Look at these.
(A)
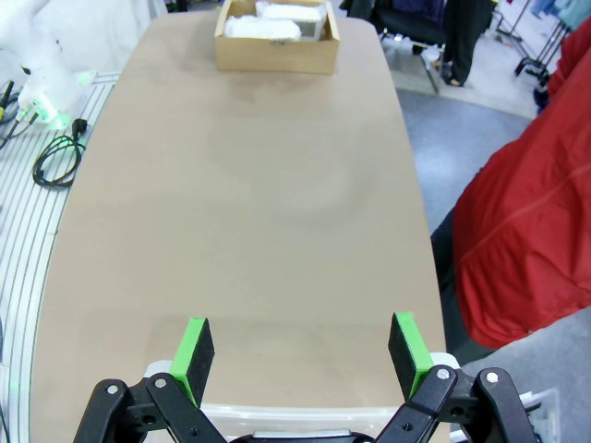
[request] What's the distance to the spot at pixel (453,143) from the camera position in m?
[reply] 1.84 m
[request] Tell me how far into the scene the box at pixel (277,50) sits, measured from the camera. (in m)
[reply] 0.60 m
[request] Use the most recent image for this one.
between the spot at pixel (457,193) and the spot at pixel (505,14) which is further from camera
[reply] the spot at pixel (505,14)
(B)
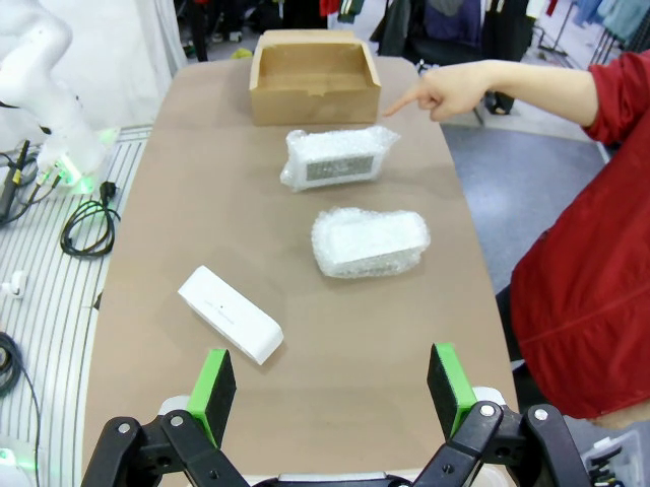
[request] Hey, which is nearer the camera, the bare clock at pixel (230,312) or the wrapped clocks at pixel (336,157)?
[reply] the bare clock
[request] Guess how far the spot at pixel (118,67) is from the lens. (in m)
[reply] 1.51 m
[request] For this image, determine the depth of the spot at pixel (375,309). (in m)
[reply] 0.50 m
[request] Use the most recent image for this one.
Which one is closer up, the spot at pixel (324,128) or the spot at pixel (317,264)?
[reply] the spot at pixel (317,264)
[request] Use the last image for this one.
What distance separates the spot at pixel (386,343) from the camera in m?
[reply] 0.48 m
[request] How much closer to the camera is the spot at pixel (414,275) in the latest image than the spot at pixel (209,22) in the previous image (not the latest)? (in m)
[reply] 0.19 m
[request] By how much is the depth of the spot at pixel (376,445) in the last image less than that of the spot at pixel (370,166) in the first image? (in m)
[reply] 0.15 m
